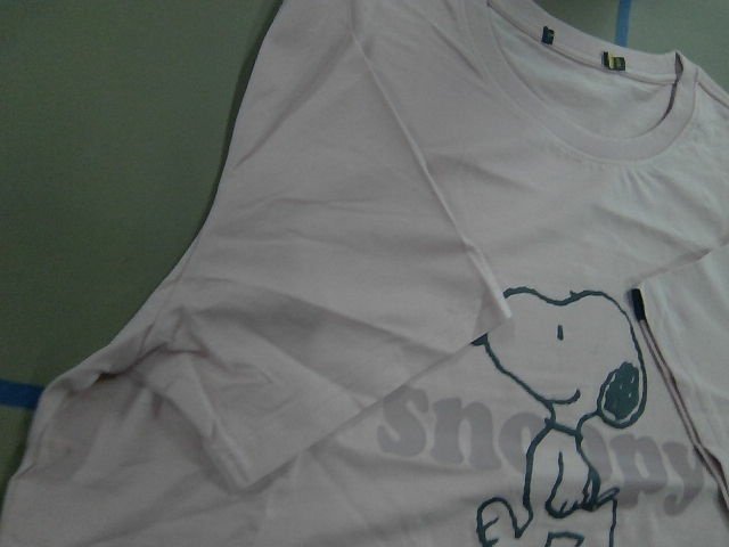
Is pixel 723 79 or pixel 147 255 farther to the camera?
pixel 723 79

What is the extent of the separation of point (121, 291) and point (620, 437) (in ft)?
0.91

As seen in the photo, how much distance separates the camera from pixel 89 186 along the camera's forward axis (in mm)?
239

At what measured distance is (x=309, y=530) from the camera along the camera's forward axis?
0.24 meters

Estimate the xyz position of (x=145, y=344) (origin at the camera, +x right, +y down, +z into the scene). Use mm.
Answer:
(-96, 30, 232)

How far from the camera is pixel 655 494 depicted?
303 mm

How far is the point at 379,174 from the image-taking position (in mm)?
287

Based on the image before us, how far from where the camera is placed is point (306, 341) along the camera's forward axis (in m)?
0.26

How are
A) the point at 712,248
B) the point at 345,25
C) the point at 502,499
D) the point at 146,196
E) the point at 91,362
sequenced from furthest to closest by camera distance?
the point at 712,248 → the point at 345,25 → the point at 502,499 → the point at 146,196 → the point at 91,362

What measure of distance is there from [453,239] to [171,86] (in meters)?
0.17

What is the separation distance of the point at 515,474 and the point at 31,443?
22.5 cm

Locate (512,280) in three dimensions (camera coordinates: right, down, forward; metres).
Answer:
(0.083, 0.002, 0.301)

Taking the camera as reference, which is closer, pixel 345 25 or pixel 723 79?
pixel 345 25

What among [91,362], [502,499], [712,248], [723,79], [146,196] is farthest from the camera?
[723,79]

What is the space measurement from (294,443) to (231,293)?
75mm

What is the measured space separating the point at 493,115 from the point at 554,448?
0.19 meters

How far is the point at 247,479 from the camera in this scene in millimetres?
234

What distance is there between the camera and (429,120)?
0.30 meters

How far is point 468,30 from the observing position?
1.067ft

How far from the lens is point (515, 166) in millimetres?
317

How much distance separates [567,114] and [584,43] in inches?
2.27

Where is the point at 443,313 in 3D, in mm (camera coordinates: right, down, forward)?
(42, 20, 282)

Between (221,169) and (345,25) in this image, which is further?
(345,25)
